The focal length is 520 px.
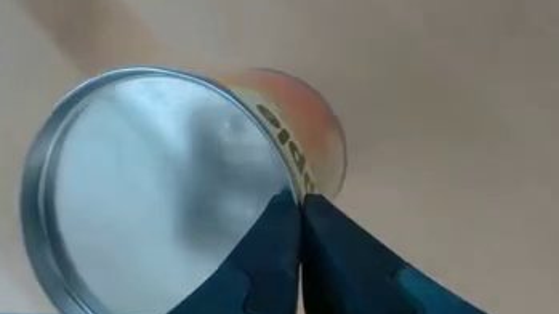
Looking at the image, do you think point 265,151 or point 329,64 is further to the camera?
point 329,64

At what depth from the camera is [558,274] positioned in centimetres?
22.6

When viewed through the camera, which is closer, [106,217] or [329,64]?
[106,217]

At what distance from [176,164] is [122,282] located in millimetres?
32

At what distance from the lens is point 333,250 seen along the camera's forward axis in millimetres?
80

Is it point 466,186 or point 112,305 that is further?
point 466,186

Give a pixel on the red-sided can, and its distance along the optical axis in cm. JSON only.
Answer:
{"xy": [148, 210], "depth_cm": 12.5}

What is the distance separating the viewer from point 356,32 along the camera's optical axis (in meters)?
0.234

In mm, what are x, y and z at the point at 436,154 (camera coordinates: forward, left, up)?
(233, -69, 1)

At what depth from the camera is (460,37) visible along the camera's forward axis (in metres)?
0.221

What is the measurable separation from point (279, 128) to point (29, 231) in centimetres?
6.4

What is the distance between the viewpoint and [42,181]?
0.122 meters

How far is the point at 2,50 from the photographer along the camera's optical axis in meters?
0.302

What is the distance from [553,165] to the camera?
0.219 meters

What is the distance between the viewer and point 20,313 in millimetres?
334

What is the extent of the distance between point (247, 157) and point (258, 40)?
0.462ft

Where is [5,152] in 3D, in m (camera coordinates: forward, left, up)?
(0.314, 0.172, 0.002)

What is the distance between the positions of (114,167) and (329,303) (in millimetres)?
66
